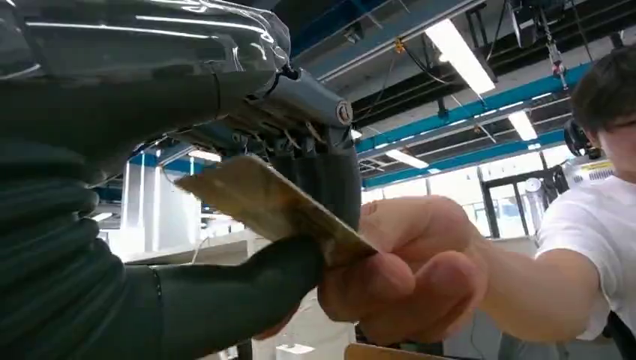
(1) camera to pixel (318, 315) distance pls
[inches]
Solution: 19.1 inches
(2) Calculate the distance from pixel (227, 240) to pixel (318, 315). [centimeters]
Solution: 18.2 centimeters
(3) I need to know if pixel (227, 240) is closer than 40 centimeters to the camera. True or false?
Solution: false
